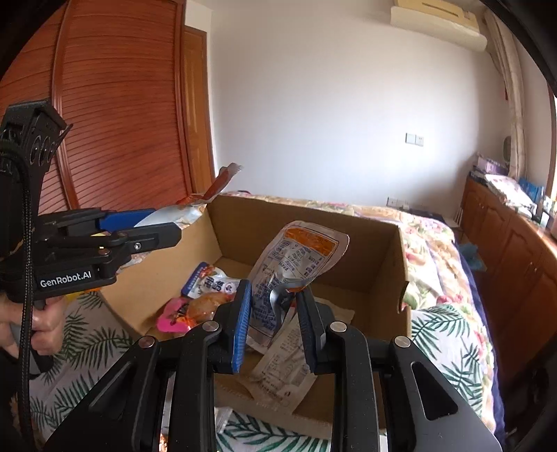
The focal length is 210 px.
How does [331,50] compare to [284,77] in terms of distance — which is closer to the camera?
[331,50]

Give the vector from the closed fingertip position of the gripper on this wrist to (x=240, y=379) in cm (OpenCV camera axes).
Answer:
(-3.7, 12.8, 6.3)

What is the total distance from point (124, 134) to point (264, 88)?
1380mm

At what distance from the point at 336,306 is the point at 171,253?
0.248 metres

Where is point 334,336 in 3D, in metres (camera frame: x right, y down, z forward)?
(0.023, 0.040, 0.072)

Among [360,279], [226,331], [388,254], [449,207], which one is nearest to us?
[226,331]

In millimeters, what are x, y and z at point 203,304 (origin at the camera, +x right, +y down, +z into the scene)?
(-87, 94, 251)

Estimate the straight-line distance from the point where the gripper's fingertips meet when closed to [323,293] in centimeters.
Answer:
20.2

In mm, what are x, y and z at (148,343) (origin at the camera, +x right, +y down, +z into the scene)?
(-47, 43, 63)

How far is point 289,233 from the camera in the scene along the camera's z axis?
129 mm

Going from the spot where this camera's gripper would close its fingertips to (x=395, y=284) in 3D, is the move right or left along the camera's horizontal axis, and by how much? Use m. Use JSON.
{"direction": "right", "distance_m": 0.119}

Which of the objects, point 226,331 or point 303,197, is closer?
point 226,331

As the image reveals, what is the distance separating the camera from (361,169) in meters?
1.696

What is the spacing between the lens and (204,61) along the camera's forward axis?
156.1 cm

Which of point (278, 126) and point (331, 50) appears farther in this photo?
point (278, 126)

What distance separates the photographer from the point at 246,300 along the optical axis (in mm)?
99

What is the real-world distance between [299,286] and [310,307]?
0.018 metres

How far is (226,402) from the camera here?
0.156 m

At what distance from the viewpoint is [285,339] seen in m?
0.225

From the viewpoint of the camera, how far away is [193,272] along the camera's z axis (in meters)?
0.330

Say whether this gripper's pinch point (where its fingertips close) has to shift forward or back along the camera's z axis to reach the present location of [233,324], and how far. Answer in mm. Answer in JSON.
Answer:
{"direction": "back", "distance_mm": 50}

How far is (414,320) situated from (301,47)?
199.4 cm

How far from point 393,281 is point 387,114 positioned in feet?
5.697

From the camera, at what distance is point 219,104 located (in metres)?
1.836

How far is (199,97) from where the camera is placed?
1696mm

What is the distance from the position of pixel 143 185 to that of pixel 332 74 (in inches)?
63.42

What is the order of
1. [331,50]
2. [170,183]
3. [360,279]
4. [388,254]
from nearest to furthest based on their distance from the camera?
[388,254], [360,279], [170,183], [331,50]
